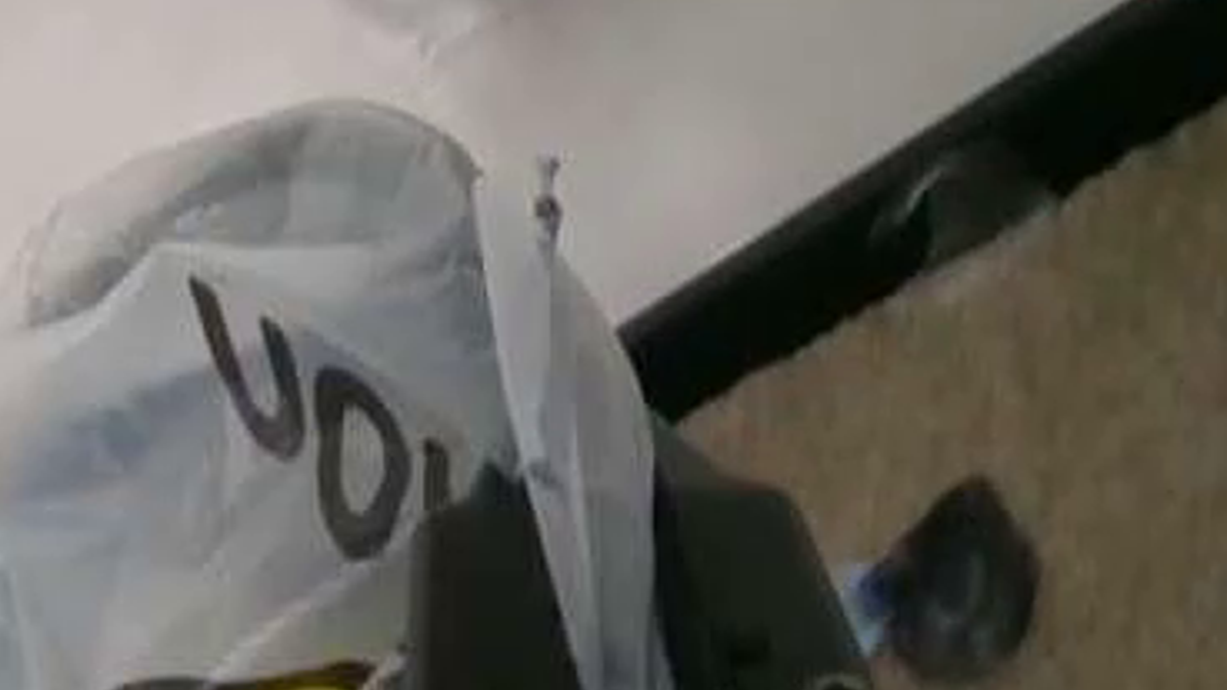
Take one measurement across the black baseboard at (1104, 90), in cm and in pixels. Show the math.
Physical size: about 4.5 cm
Opposite edges: (1071, 39), (1139, 145)
Size in pixels = sqrt((1139 - 1071)^2 + (145 - 39)^2) = 126 px
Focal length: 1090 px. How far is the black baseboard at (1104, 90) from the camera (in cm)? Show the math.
Distance = focal length * physical size / size in pixels = 1090 * 4.5 / 126 = 38.9 cm
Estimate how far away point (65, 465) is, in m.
0.173
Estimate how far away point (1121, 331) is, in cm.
39.7
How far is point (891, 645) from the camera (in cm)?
40.8
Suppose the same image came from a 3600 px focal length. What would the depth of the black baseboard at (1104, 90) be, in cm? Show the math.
Distance = focal length * physical size / size in pixels = 3600 * 4.5 / 126 = 128.6 cm
